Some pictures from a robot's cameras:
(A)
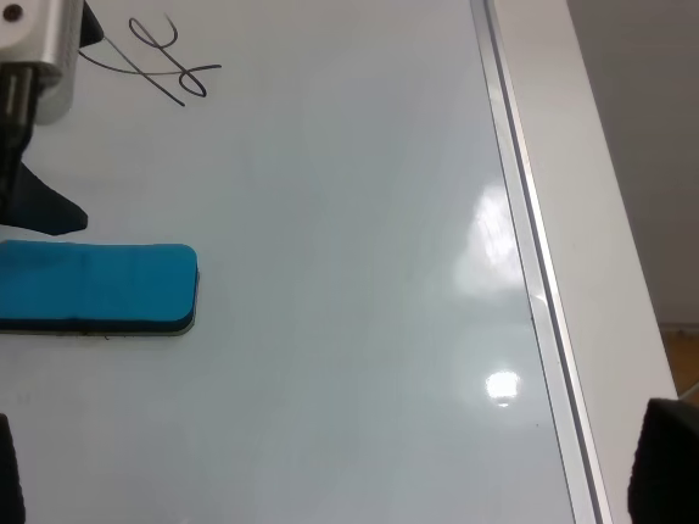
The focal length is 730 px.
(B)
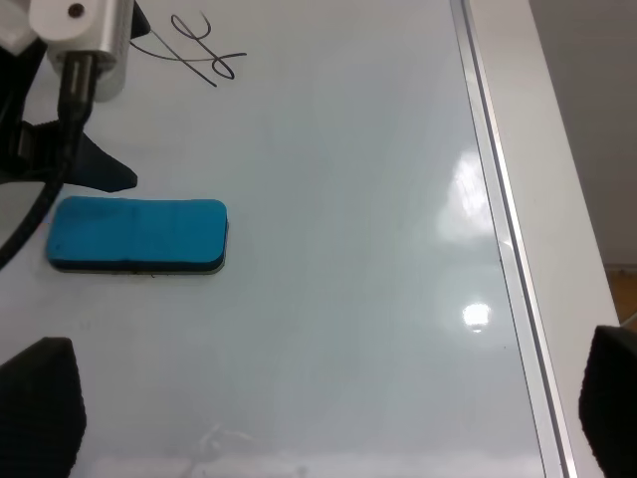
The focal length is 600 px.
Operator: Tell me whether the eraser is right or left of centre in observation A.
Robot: left
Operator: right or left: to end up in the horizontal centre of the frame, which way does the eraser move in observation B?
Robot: right
